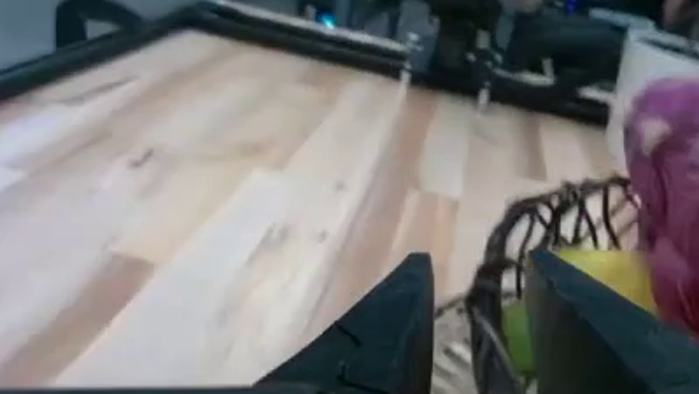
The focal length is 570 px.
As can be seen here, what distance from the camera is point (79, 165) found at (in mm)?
459

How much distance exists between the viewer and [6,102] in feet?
1.74

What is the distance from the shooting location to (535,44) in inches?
90.40

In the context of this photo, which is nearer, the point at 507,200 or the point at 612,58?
the point at 507,200

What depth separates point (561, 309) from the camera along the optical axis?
0.08m

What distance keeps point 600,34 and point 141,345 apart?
87.24 inches

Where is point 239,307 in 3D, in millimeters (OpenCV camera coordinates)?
(-64, 65, 349)

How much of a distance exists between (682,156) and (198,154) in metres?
0.41

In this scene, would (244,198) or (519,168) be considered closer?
(244,198)

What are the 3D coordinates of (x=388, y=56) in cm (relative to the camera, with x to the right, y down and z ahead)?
(5.6, -19.8, 79.7)

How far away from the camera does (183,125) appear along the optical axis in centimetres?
54.6

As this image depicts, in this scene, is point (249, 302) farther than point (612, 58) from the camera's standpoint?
No

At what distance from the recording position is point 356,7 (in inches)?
84.02

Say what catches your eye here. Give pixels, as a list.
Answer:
- basket [519,270]

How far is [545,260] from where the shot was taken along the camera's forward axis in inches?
3.87

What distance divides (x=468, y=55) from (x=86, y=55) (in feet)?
1.48

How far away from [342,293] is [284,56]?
47.4 centimetres

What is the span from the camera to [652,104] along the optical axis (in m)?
0.18
